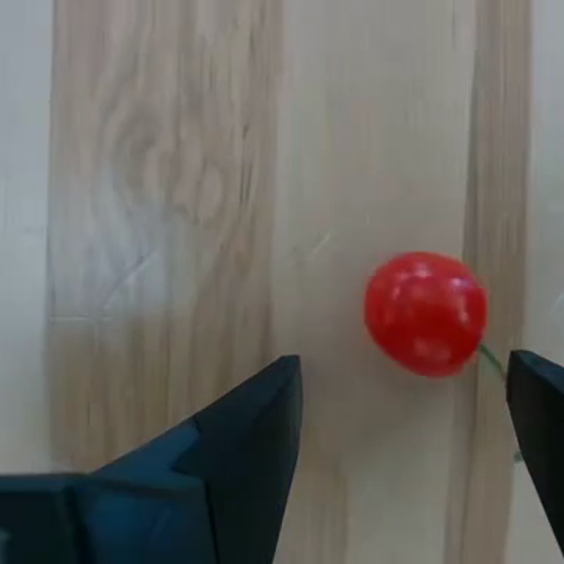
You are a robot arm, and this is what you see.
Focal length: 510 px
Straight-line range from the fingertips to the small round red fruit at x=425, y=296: 2 cm.
